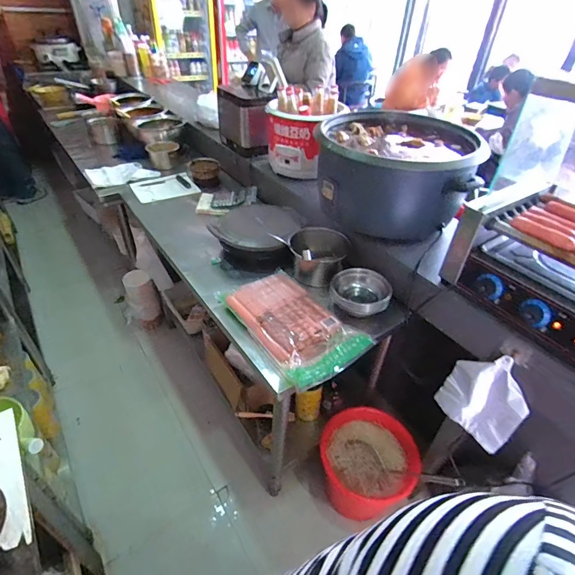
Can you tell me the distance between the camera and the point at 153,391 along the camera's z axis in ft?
5.27

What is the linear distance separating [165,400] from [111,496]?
0.39 m

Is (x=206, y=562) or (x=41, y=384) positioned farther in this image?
(x=41, y=384)

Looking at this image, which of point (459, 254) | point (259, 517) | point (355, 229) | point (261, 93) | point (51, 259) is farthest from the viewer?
point (51, 259)

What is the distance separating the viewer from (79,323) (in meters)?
1.82

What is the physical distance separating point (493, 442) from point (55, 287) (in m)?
2.05

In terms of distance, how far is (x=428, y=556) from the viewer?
0.418 feet

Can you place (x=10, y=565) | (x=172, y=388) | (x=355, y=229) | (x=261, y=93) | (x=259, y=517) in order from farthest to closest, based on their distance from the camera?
(x=172, y=388), (x=261, y=93), (x=259, y=517), (x=355, y=229), (x=10, y=565)

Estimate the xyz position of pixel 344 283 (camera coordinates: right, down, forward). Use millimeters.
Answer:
(159, -10, 1022)

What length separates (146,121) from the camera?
1.72 m

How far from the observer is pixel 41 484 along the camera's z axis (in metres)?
0.89

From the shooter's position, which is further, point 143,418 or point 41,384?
point 143,418

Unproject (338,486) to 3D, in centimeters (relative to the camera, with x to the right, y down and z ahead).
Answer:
(15.9, 62.0, 114.7)

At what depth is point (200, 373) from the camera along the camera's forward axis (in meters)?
1.64

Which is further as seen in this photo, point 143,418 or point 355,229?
point 143,418

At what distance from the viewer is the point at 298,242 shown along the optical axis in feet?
3.64

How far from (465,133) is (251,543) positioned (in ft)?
4.77

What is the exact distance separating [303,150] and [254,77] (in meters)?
0.46

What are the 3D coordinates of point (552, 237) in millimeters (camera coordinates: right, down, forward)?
(540, -101, 750)

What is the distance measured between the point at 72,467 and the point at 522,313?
1501 millimetres

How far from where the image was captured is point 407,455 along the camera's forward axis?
1215 millimetres

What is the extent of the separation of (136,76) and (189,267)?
1.92 m

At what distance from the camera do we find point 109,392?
1609mm
